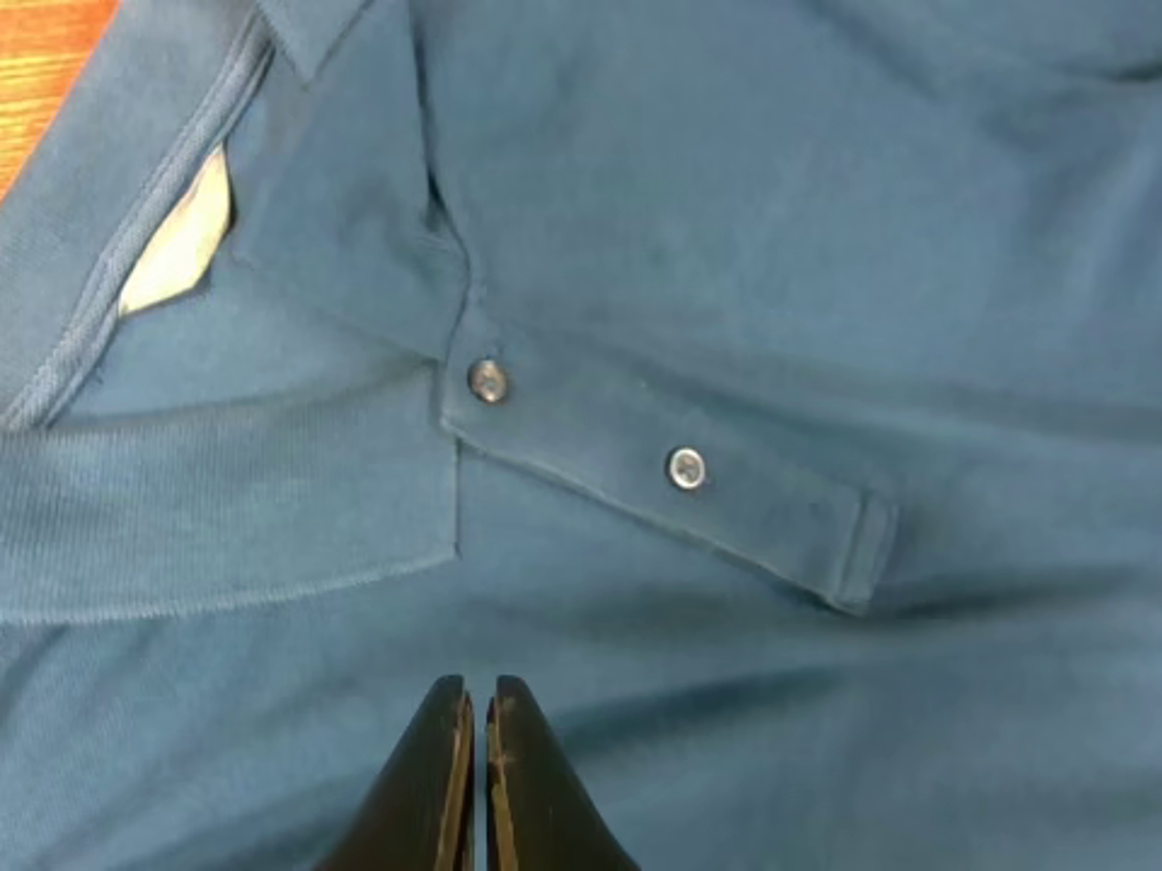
The longest side of the pale tag near (x=182, y=245) is approximately 4.1 cm.
A straight line from the shirt near (x=688, y=395) to the pale tag near (x=182, y=245) would be 14.2 cm long.
In camera coordinates, the pale tag near (x=182, y=245) has a depth of 20.1 cm.
To grasp the pale tag near (x=182, y=245), the gripper must open about 1.5 cm.
